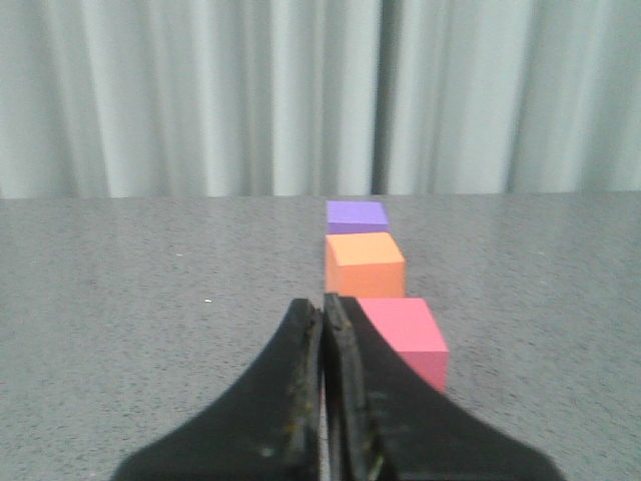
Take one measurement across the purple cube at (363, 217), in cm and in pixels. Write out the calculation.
Actual size ≈ 6.0 cm
Opposite edges: (328, 217), (386, 217)
Size in the image = 386 - 328 = 58 px
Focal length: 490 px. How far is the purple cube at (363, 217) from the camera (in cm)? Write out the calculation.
Distance = focal length × actual size / size in the image = 490 × 6.0 / 58 = 50.7 cm
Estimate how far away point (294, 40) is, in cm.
64.8
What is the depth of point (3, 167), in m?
0.667
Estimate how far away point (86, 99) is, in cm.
66.8
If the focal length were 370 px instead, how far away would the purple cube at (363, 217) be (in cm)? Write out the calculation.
Distance = focal length × actual size / size in the image = 370 × 6.0 / 58 = 38.3 cm
